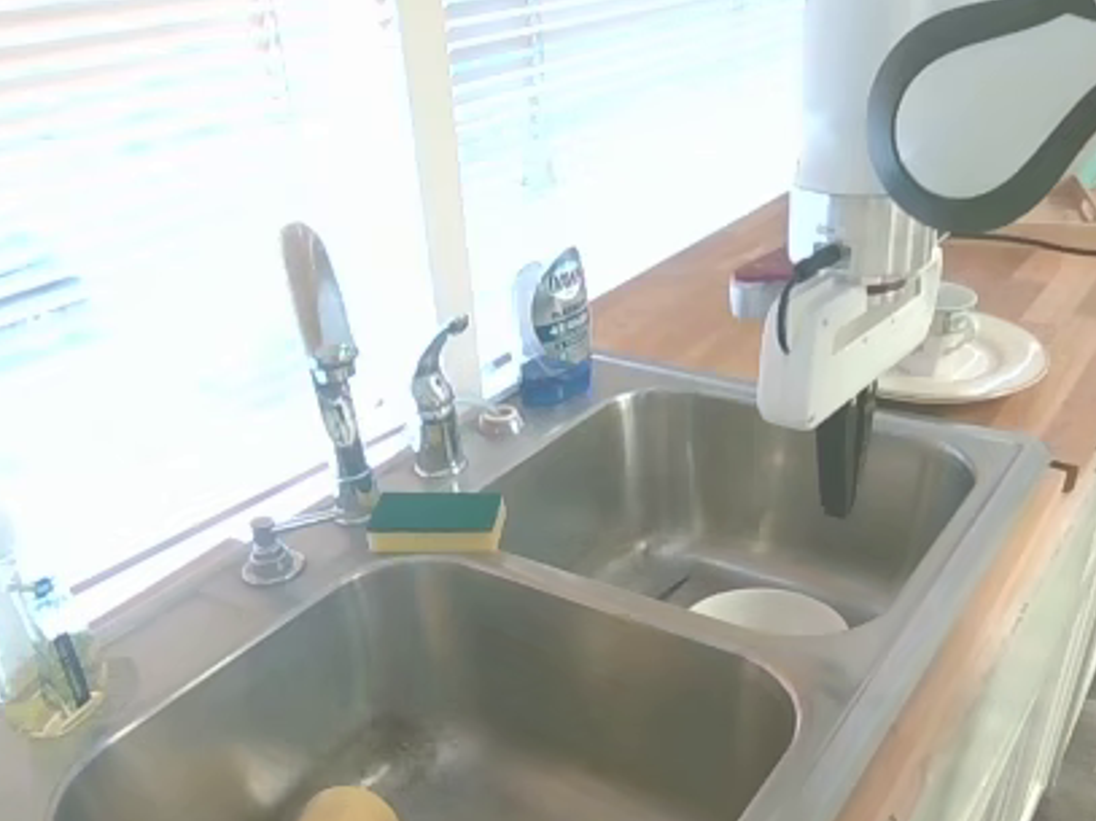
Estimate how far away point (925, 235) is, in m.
0.630
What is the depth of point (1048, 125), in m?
0.469
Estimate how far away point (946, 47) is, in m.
0.476
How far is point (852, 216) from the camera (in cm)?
61.1
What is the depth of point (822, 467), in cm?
73.1
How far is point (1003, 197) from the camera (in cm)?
49.2
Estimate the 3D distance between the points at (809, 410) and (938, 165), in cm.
16.7
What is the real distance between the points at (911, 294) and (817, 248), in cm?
11.6
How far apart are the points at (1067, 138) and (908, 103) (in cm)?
7.2
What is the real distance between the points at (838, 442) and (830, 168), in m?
0.179
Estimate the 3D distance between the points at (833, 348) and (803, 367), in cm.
3.8
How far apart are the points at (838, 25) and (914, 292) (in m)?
0.199
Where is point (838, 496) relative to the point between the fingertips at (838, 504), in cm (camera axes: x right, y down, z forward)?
-0.3, -0.5, -1.4
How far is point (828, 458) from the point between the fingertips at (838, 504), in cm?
4.3
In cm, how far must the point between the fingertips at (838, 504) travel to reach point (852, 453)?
4.8
